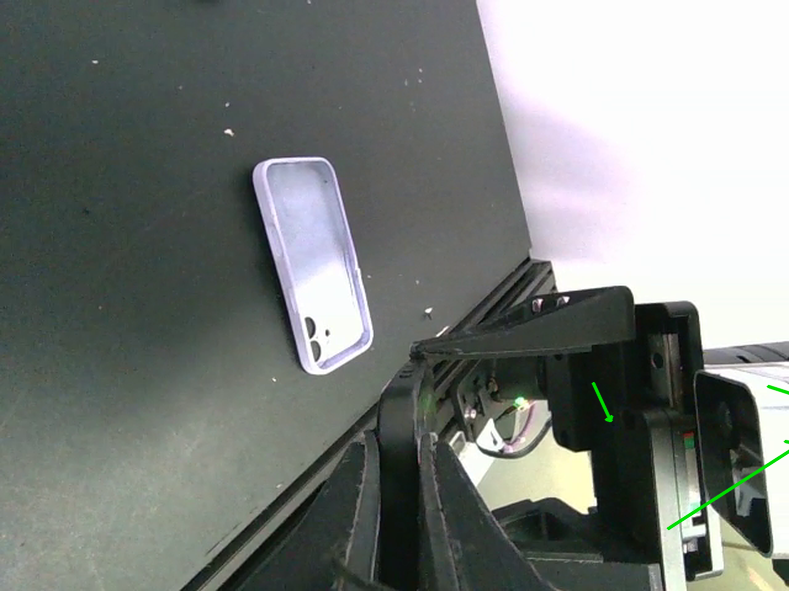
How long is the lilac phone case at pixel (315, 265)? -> 15.3 centimeters
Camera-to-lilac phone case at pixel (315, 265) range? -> 35.4 centimeters
